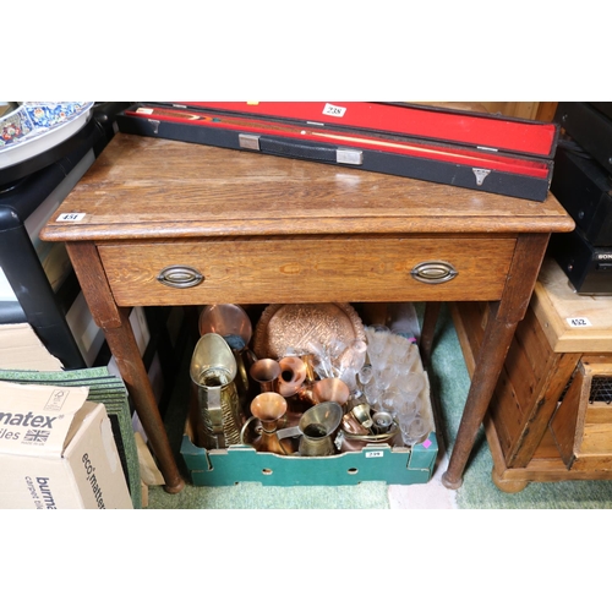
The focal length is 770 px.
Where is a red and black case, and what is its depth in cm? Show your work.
Location: (370, 138)
Endpoints: (124, 113), (553, 157)
Size in the image = √((553 − 124)² + (157 − 113)²) = 431 px
True size ≈ 71.4 cm
Depth = focal length × true size ÷ size in the image = 770 × 71.4 ÷ 431 = 127.6 cm
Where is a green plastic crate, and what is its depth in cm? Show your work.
Location: (311, 466)
Endpoints: (189, 466), (433, 464)
Size in the image = √((433 − 189)² + (466 − 464)²) = 244 px
True size ≈ 48.0 cm
Depth = focal length × true size ÷ size in the image = 770 × 48.0 ÷ 244 = 151.5 cm
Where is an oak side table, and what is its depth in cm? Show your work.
Location: (294, 251)
Endpoints: (41, 233), (536, 269)
Size in the image = √((536 − 41)² + (269 − 233)²) = 496 px
True size ≈ 77.3 cm
Depth = focal length × true size ÷ size in the image = 770 × 77.3 ÷ 496 = 120.0 cm
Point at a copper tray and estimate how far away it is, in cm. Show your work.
Location: (305, 327)
Endpoints: (253, 334), (360, 318)
Size in the image = √((360 − 253)² + (334 − 318)²) = 108 px
True size ≈ 23.1 cm
Depth = focal length × true size ÷ size in the image = 770 × 23.1 ÷ 108 = 164.7 cm
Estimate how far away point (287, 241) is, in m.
1.171
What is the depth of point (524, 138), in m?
1.247
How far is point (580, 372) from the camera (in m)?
1.314
